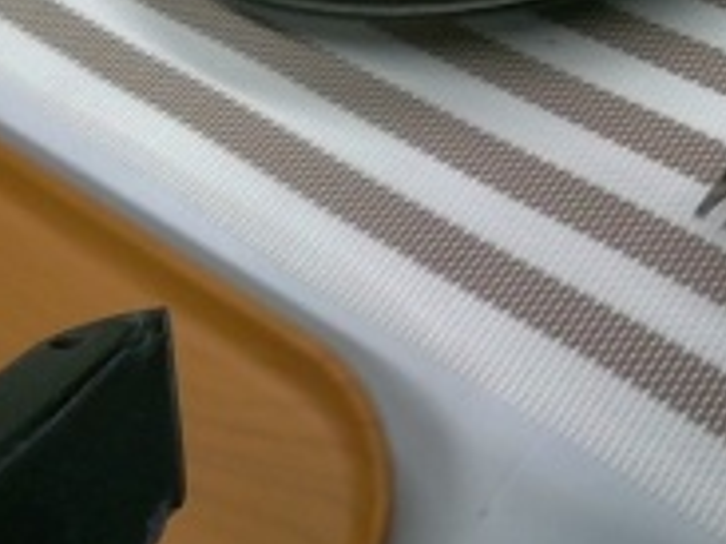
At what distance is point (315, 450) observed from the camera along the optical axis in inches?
6.04

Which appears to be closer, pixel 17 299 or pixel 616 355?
pixel 616 355

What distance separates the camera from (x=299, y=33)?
211 millimetres

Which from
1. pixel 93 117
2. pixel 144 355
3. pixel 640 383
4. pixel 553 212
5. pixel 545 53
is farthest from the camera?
pixel 93 117

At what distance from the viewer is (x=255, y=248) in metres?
0.18

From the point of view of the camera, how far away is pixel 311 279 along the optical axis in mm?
177

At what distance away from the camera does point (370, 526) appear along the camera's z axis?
0.14 m

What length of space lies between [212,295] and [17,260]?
0.05m

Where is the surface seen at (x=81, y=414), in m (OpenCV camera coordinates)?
(-0.022, 0.012, 0.075)

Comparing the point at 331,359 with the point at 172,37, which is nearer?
the point at 331,359

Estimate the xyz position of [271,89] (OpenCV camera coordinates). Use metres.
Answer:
(-0.020, -0.042, 0.204)

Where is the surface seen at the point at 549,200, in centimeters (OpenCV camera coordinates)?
(3.8, -1.5, 17.3)

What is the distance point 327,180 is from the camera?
7.39 inches

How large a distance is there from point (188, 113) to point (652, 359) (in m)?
0.12

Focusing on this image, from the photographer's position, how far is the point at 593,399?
15.0 cm

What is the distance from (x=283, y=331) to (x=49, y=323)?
2.07 inches

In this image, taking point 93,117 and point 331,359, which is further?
point 93,117

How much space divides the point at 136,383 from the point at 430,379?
0.09 metres

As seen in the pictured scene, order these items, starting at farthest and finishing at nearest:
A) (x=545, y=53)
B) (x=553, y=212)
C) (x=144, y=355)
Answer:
(x=545, y=53)
(x=553, y=212)
(x=144, y=355)

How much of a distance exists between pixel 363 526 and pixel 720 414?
6.4 centimetres

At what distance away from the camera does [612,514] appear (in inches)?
5.52

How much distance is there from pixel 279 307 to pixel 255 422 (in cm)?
2.6

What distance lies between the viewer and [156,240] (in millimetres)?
175
